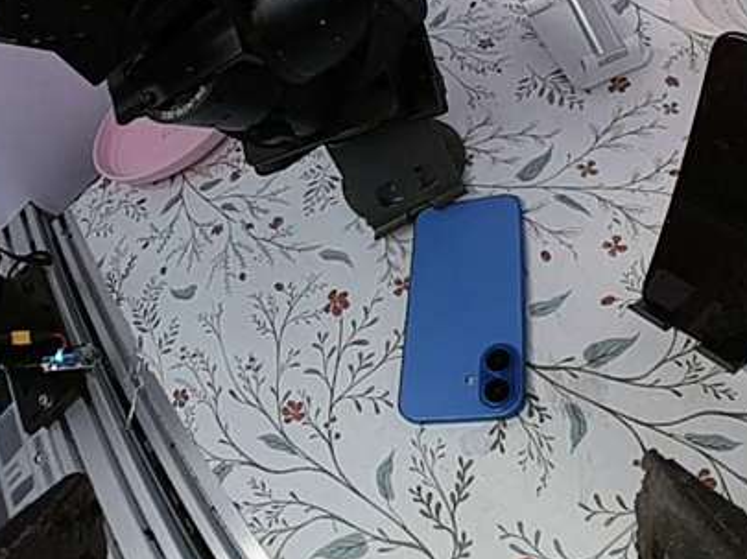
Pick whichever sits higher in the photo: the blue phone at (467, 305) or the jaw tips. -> the blue phone at (467, 305)
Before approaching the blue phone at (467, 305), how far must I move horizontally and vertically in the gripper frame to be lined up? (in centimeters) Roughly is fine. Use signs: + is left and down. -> [-6, 12]
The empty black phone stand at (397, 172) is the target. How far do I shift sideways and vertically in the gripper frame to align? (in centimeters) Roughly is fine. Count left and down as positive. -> [-2, 8]
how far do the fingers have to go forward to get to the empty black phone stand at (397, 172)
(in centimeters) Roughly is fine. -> 32
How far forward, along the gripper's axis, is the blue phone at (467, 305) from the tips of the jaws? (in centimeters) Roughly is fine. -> 23
